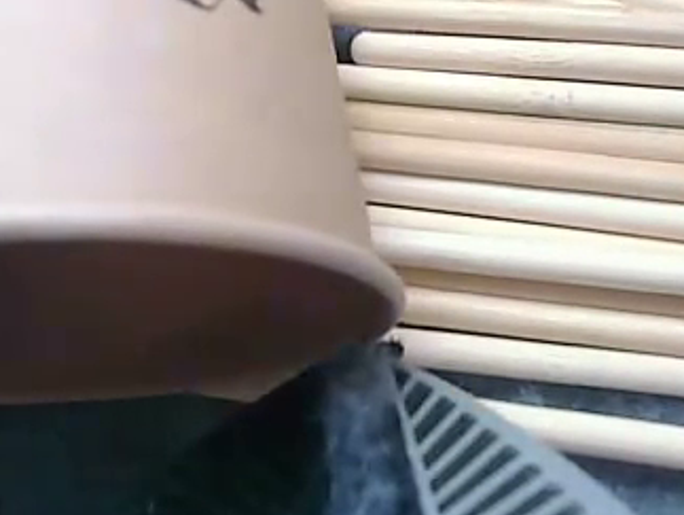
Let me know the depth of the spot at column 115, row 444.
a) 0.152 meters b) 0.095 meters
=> a)
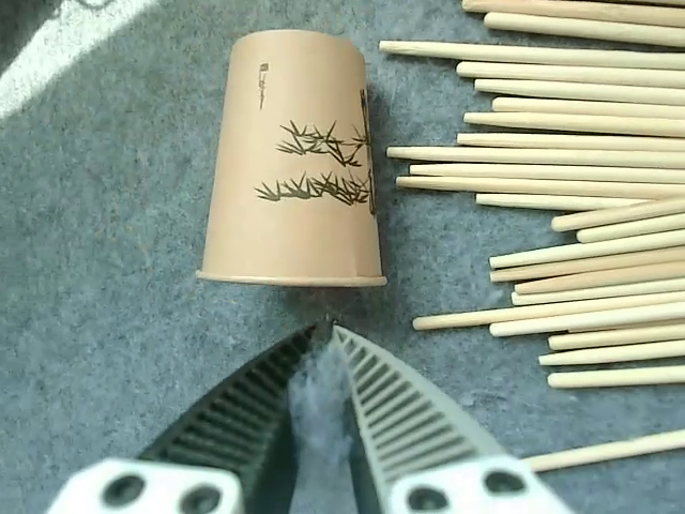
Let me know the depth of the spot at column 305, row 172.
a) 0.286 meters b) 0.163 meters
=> b)
